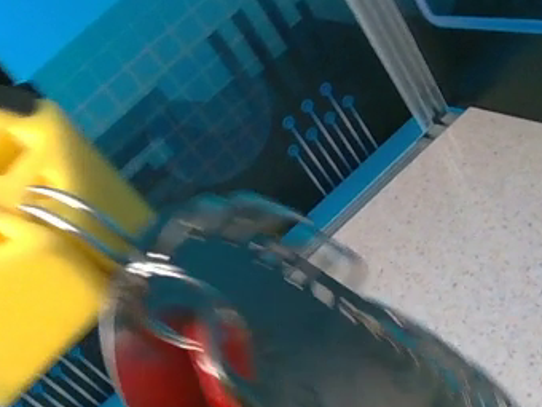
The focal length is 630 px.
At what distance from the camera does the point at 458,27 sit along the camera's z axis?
2.650 ft

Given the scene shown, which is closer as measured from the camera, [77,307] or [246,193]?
[77,307]

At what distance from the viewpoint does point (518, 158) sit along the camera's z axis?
0.783 m

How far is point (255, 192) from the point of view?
91.7 centimetres

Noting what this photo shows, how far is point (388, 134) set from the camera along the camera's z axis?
0.983m

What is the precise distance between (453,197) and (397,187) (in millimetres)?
95

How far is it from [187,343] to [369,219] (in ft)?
2.551

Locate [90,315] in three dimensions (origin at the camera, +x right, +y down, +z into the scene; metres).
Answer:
(-0.029, 0.018, 0.100)

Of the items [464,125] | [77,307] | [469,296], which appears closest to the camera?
[77,307]

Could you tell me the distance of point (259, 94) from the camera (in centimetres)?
87.4

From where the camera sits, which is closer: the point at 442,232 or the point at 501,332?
the point at 501,332

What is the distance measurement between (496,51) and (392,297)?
0.328 metres

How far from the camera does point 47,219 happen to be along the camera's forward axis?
0.097 m

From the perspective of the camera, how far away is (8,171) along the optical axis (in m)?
0.115

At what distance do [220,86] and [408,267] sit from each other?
34.3 centimetres

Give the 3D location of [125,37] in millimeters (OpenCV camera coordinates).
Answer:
(-182, -206, 773)

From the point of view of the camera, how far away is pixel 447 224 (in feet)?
2.520

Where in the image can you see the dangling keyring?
(365, 342)
